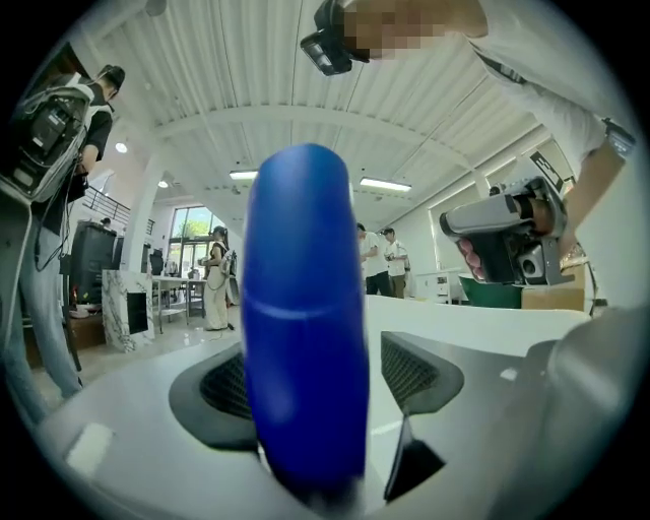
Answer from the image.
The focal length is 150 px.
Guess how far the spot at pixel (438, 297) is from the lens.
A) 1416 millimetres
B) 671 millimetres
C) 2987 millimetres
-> C
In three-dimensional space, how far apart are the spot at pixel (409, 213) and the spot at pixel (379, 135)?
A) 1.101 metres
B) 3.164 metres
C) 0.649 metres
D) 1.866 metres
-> B
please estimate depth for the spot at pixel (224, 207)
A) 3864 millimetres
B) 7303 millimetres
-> A
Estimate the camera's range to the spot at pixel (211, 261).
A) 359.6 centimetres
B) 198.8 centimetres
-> B
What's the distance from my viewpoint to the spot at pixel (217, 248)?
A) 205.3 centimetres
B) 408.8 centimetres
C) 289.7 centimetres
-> A
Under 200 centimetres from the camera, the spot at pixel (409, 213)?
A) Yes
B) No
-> B
